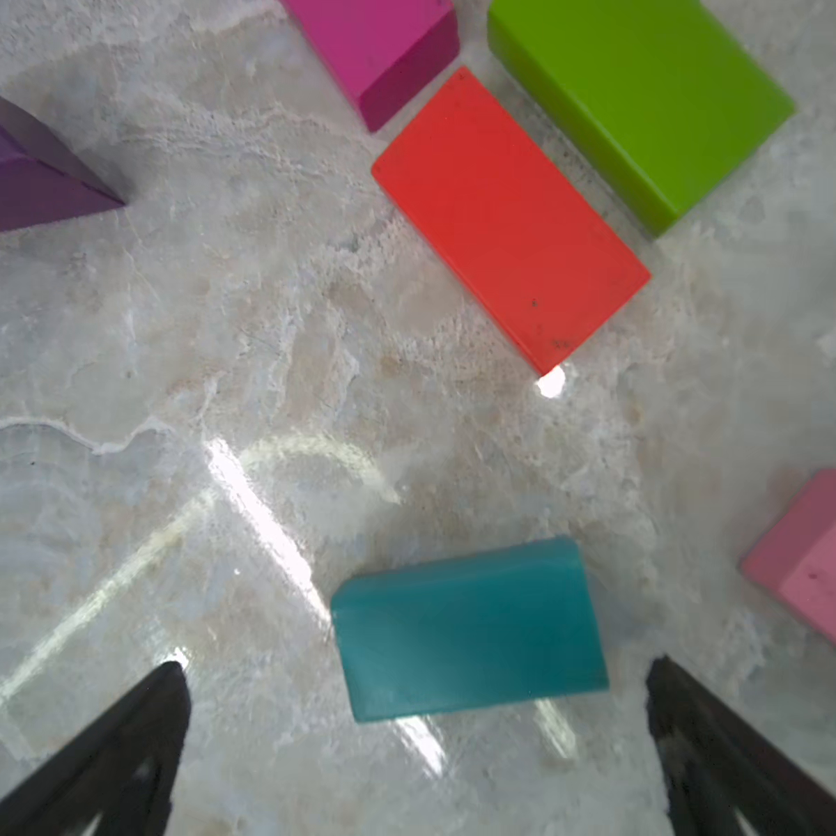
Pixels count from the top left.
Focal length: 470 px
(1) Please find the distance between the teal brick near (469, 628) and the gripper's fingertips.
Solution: 0.018 meters
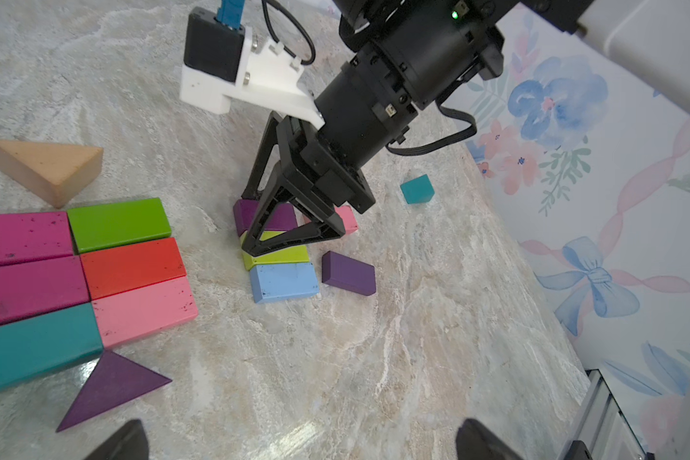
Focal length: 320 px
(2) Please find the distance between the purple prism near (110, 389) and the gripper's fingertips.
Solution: 0.134 meters
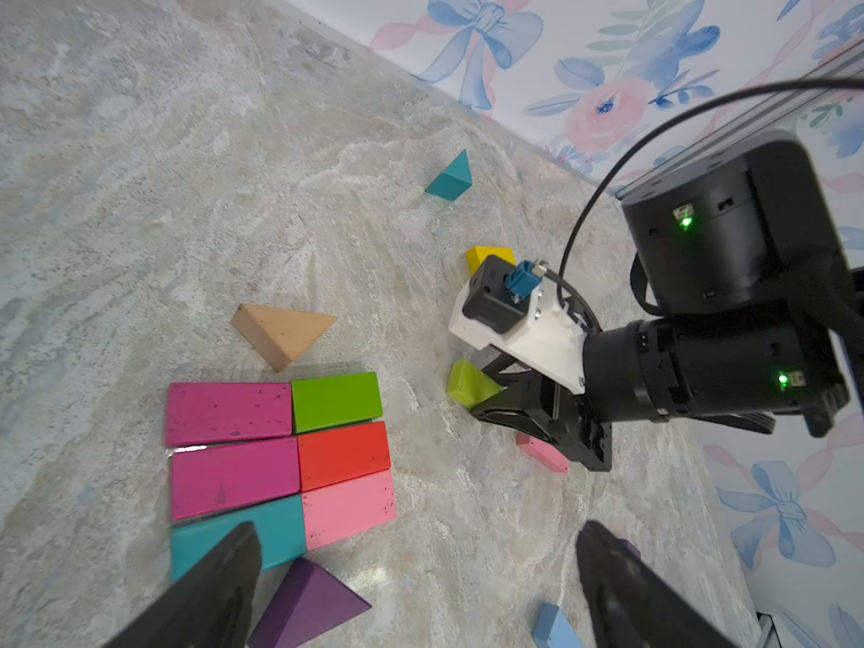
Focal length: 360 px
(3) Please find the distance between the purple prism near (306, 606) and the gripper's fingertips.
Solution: 0.124 meters
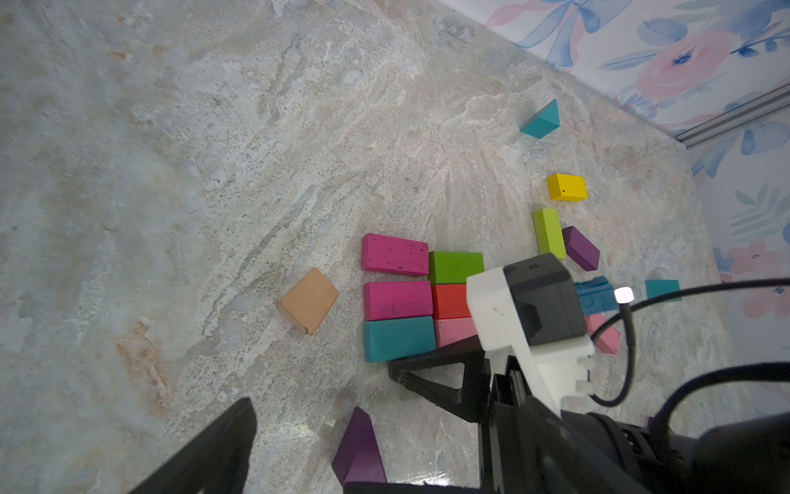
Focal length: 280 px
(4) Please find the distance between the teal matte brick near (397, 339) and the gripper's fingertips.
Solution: 0.132 meters
